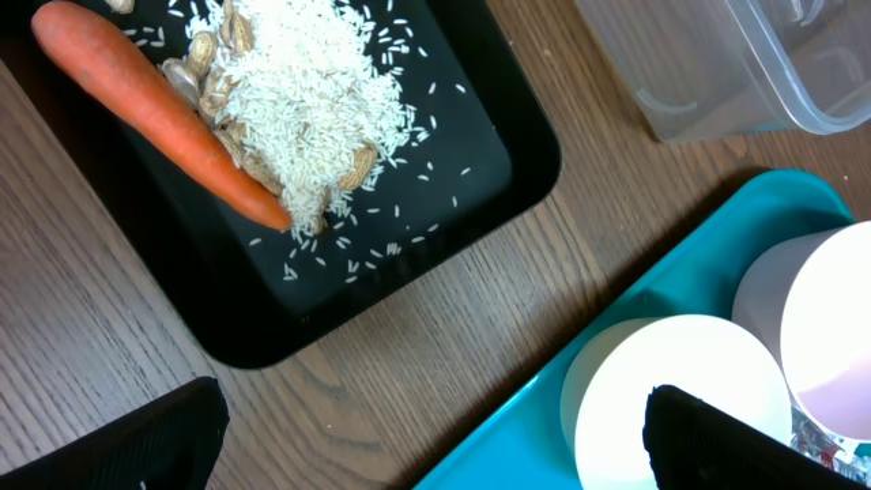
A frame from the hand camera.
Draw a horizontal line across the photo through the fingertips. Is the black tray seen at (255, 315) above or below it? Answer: Above
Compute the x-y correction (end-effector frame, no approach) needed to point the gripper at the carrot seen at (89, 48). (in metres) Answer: Left by 0.146 m, then up by 0.066 m
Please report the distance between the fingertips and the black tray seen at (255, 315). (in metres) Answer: About 0.161 m
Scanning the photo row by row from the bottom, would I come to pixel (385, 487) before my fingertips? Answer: Yes
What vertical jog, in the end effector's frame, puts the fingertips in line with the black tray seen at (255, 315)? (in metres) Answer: Down by 0.060 m
